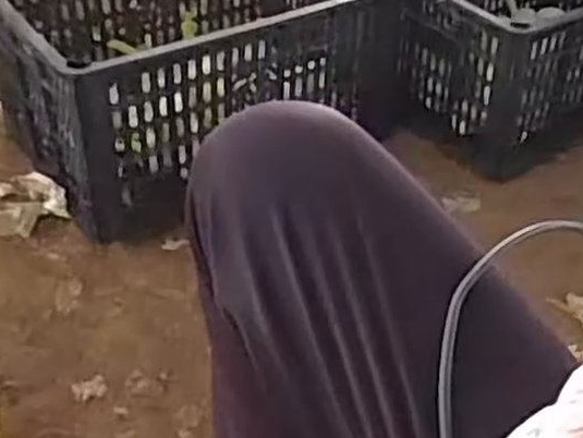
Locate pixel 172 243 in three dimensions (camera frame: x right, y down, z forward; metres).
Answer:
(-0.137, 0.027, 0.987)

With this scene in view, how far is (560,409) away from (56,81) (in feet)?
2.146

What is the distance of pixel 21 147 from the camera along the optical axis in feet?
3.527

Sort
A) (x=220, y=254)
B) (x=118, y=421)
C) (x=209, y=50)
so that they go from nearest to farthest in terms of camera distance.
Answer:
1. (x=220, y=254)
2. (x=118, y=421)
3. (x=209, y=50)

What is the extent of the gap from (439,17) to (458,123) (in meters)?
0.144

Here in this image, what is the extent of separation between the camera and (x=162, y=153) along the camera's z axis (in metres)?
0.950

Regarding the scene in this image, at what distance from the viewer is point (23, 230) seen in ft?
3.220

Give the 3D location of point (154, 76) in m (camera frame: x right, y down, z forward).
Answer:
(-0.141, -0.147, 0.861)

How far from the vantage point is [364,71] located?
41.62 inches

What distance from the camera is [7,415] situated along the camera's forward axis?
787 mm

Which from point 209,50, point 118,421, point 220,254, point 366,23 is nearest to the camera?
point 220,254

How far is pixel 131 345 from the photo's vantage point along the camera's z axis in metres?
0.871

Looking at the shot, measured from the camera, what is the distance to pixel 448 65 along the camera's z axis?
1.060 metres

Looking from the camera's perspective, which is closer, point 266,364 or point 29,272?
point 266,364

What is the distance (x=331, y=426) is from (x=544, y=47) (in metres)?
0.690

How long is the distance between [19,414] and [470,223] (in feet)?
1.788

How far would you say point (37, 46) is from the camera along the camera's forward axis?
2.738 ft

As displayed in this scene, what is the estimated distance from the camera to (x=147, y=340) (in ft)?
2.877

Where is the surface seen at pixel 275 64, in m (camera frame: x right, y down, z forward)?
(-0.019, -0.181, 0.963)

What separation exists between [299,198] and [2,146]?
776 millimetres

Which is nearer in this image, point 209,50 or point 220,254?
point 220,254

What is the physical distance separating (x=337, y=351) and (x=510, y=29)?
0.621 meters

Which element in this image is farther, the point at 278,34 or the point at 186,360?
the point at 278,34
